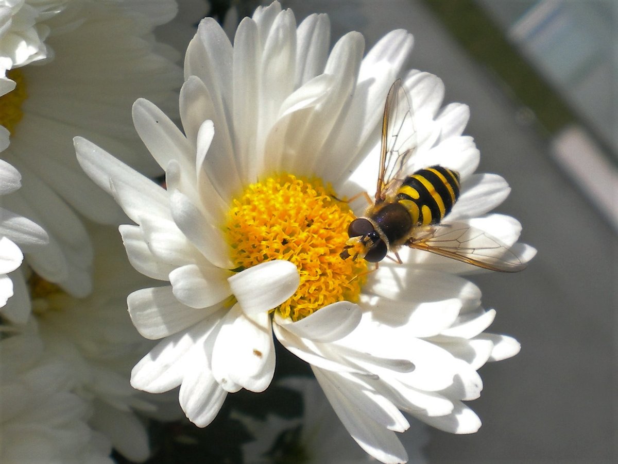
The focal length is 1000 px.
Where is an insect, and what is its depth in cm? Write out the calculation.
Location: (417, 204)
Opposite edges: (384, 105), (490, 269)
Apparent size = √((490 − 384)² + (269 − 105)²) = 195 px
Real size ≈ 1.5 cm
Depth = focal length × real size ÷ apparent size = 1000 × 1.5 ÷ 195 = 7.7 cm
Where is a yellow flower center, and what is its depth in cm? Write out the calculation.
Location: (297, 240)
Opposite edges: (247, 186), (354, 300)
Apparent size = √((354 − 247)² + (300 − 186)²) = 156 px
Real size ≈ 1.2 cm
Depth = focal length × real size ÷ apparent size = 1000 × 1.2 ÷ 156 = 7.7 cm
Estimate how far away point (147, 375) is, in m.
0.066
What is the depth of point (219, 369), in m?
0.066
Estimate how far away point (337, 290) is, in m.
0.077
